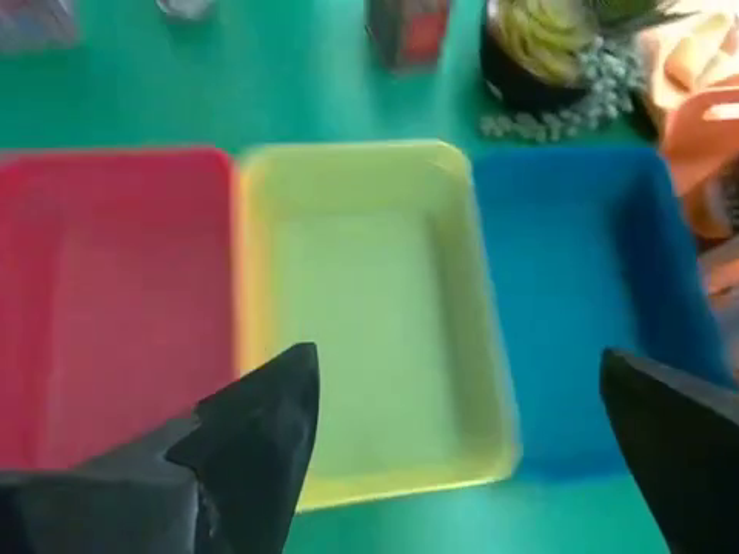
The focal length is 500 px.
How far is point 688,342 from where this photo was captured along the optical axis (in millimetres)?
277

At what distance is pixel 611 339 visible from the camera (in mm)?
321

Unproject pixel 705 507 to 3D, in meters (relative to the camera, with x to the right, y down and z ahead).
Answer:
(0.050, 0.034, 0.069)

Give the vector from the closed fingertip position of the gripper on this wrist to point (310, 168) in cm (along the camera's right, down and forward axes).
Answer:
(-5.5, -8.2, 18.8)

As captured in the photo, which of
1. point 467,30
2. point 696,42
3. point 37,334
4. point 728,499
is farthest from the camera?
point 467,30

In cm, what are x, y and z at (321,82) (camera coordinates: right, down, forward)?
(-3.5, -14.4, 37.8)

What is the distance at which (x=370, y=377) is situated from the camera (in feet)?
1.014

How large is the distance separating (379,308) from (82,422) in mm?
179

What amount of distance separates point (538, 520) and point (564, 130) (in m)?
0.267

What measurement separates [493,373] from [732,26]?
329 mm

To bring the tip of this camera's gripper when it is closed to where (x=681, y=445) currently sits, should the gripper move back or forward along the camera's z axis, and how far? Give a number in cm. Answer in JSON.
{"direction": "back", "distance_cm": 3.3}

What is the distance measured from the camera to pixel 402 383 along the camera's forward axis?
308 millimetres

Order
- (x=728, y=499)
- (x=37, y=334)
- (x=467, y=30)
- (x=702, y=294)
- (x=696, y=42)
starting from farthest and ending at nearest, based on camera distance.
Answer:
(x=467, y=30) > (x=696, y=42) > (x=37, y=334) > (x=702, y=294) > (x=728, y=499)

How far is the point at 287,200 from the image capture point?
323 mm

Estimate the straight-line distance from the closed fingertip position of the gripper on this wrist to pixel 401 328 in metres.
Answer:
0.212

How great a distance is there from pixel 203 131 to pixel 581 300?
0.934 feet

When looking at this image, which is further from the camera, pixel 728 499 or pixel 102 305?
pixel 102 305

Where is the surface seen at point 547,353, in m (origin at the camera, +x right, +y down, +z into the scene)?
(0.116, 0.049, 0.317)

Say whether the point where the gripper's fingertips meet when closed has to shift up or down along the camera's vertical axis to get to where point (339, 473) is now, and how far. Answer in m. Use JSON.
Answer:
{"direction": "down", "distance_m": 0.093}

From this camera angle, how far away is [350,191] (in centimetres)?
32.1

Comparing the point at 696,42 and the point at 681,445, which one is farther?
the point at 696,42

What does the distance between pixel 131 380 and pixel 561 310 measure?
0.268 m

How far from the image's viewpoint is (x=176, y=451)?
0.065 metres

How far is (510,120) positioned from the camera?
1.191 ft

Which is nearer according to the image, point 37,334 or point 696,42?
point 37,334

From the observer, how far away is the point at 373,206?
0.339m

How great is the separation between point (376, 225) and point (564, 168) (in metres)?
0.126
